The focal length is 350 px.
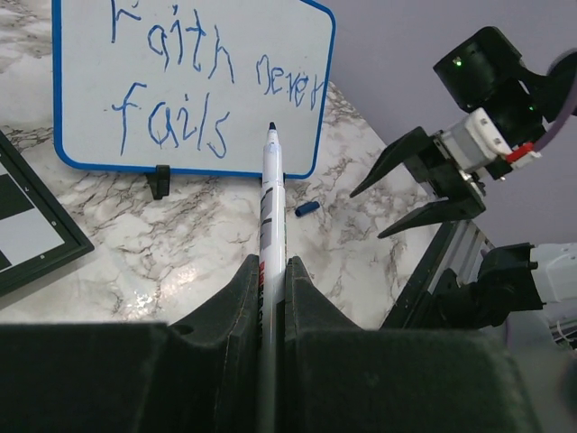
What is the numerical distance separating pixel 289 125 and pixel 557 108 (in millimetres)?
274

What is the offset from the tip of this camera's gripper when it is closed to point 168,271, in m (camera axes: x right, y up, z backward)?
(-0.108, -0.029, -0.180)

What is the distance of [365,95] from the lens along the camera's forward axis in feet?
2.53

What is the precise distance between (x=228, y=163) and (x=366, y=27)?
510 mm

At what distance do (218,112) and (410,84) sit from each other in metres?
0.49

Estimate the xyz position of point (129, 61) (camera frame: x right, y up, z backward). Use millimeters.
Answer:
(-144, 141, -311)

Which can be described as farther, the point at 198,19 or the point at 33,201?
the point at 198,19

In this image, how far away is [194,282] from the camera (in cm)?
33.8

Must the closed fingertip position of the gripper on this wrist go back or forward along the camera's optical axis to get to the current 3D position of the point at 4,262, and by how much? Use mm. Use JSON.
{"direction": "forward", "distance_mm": 93}

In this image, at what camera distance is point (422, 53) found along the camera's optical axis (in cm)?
67.8

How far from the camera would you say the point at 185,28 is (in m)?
0.33

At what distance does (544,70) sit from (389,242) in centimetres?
39.0

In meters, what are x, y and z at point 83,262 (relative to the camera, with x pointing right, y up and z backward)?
(-0.173, -0.034, -0.291)

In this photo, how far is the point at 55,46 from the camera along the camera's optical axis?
277 millimetres

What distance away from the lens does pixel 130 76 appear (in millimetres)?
314

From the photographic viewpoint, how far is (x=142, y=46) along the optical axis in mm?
315

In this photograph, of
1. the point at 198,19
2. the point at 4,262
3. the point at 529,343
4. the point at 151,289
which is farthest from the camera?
the point at 529,343

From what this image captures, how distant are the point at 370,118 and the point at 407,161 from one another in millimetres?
406

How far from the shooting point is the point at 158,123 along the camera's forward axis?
13.34 inches

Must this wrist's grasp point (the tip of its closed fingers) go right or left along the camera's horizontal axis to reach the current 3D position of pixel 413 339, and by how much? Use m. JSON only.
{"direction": "right", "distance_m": 0.018}

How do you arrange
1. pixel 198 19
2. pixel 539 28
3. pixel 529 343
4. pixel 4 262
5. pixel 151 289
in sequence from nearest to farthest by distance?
pixel 4 262 → pixel 151 289 → pixel 198 19 → pixel 539 28 → pixel 529 343

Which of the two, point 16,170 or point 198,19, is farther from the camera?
point 198,19

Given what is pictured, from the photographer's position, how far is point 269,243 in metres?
0.13

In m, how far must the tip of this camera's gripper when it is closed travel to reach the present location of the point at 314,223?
0.34

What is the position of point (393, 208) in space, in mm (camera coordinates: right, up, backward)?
(181, 21, -621)

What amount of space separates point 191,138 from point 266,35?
14.3 centimetres

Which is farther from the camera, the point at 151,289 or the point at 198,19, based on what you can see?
the point at 198,19
